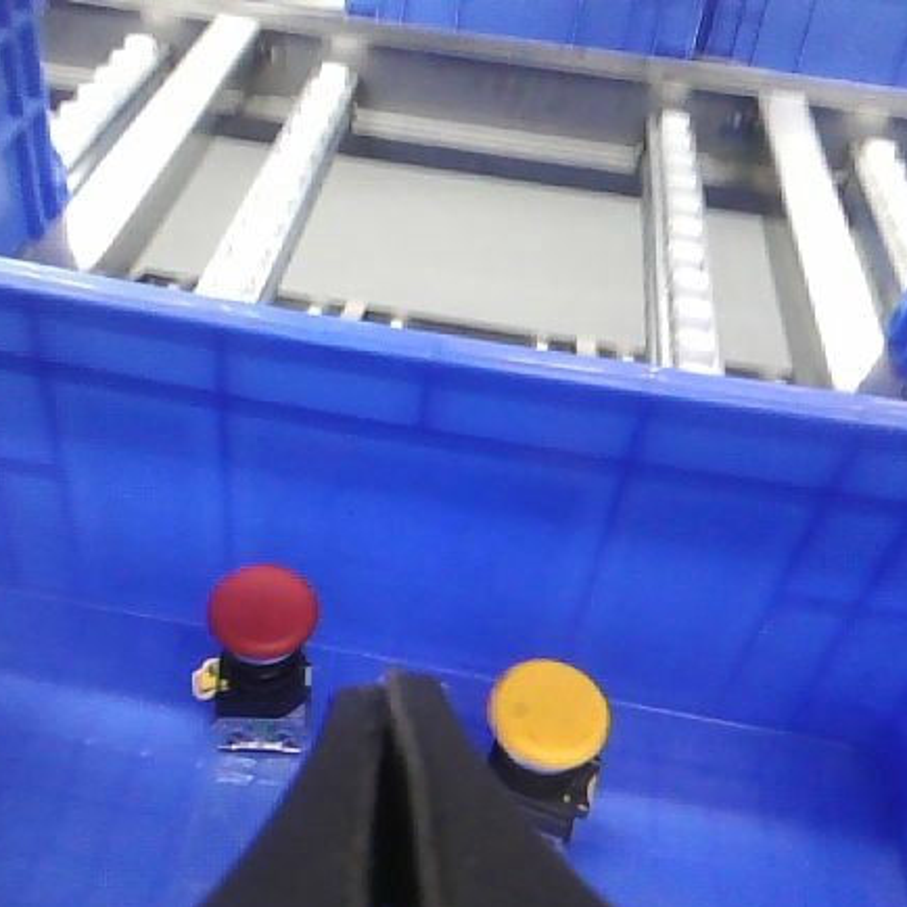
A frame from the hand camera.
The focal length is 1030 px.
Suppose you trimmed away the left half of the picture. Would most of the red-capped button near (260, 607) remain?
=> No.
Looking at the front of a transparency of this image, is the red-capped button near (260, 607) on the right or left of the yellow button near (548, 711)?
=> Left.
